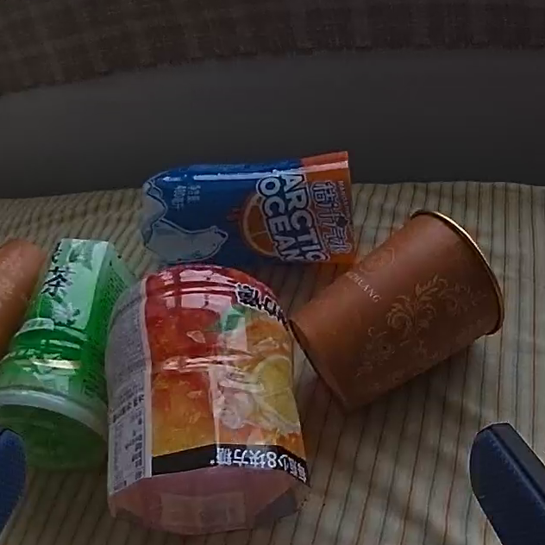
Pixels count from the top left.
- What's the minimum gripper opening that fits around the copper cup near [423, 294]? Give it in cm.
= 5.8
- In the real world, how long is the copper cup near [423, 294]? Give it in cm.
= 8.9
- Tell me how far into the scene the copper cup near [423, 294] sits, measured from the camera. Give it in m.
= 0.217
